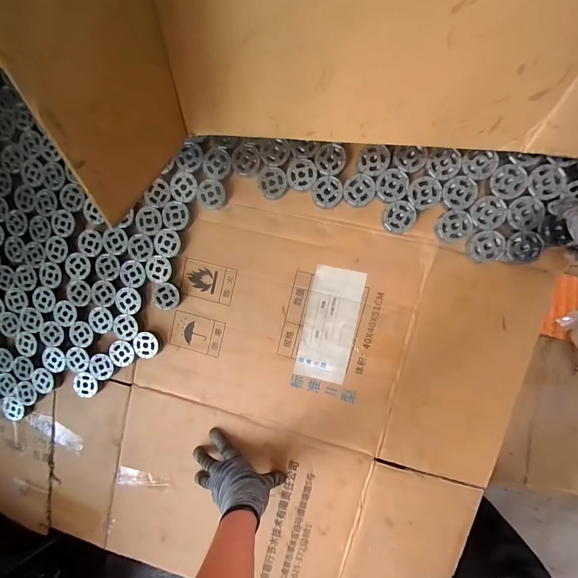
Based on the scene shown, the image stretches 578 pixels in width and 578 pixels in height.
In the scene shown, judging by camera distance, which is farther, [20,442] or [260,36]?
[20,442]

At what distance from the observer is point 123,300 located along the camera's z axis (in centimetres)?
59.7

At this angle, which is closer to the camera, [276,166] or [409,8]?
[409,8]

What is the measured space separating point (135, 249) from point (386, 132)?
47.4cm

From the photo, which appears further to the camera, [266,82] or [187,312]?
[187,312]

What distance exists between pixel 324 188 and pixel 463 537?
2.241ft

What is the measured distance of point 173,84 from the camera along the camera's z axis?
0.418 meters

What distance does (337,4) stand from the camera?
356 millimetres

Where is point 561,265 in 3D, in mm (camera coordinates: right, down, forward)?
(438, -36, 523)

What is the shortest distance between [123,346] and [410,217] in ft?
1.899

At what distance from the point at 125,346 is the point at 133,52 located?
477 millimetres

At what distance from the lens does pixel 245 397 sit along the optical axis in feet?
1.995

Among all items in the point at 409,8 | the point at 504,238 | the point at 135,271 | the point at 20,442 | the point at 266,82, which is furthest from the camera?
the point at 20,442

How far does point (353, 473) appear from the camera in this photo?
0.583 metres

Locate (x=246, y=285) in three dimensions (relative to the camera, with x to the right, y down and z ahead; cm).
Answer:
(-8.1, -0.6, 59.6)

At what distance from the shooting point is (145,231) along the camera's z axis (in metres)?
0.589

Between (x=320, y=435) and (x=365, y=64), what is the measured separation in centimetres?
58.8

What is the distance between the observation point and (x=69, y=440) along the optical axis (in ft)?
2.197

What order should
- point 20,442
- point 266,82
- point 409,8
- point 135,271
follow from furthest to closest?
point 20,442
point 135,271
point 266,82
point 409,8

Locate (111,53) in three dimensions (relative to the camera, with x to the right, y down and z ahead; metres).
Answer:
(-0.178, -0.234, 0.319)

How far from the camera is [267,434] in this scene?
60.1 cm

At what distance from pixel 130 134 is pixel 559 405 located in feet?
3.181

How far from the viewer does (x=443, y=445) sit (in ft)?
1.799
